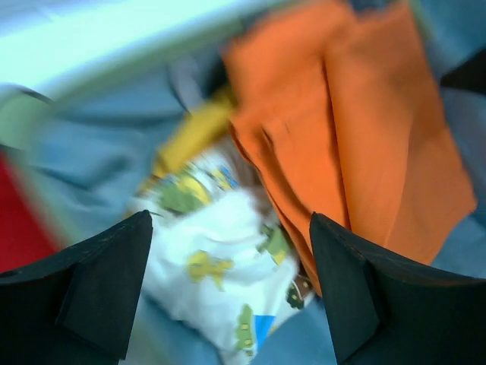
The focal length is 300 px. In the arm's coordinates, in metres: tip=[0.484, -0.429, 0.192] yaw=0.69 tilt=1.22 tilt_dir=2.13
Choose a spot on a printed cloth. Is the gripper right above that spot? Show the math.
Printed cloth: pixel (221, 266)
Spot straight below the gripper: (194, 245)
Error right in the picture ≈ 0.024 m
Error up in the picture ≈ -0.016 m
Picture right, in the arm's axes = (cos(yaw), sin(yaw)) = (cos(0.69), sin(0.69)) = (0.771, 0.637)
Picture up, in the arm's axes = (-sin(yaw), cos(yaw)) = (-0.637, 0.771)
Move = error right × picture right + error up × picture up = 0.024 × (0.771, 0.637) + (-0.016) × (-0.637, 0.771) = (0.029, 0.003) m
Target = tip + move = (0.484, -0.429) + (0.029, 0.003) = (0.513, -0.426) m
Distance to move = √(0.029² + 0.003²) = 0.029 m
Lined up (within 0.02 m)? 0.029 ≥ 0.02, so no
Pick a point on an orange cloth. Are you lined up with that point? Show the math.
Orange cloth: pixel (372, 145)
Spot straight below the gripper: (194, 245)
Error right in the picture ≈ 0.150 m
Error up in the picture ≈ 0.089 m
Picture right, in the arm's axes = (cos(yaw), sin(yaw)) = (cos(0.69), sin(0.69)) = (0.771, 0.637)
Picture up, in the arm's axes = (-sin(yaw), cos(yaw)) = (-0.637, 0.771)
Move = error right × picture right + error up × picture up = 0.150 × (0.771, 0.637) + 0.089 × (-0.637, 0.771) = (0.059, 0.164) m
Target = tip + move = (0.484, -0.429) + (0.059, 0.164) = (0.543, -0.265) m
Distance to move = √(0.059² + 0.164²) = 0.174 m
Lined up (within 0.02 m)? 0.174 ≥ 0.02, so no
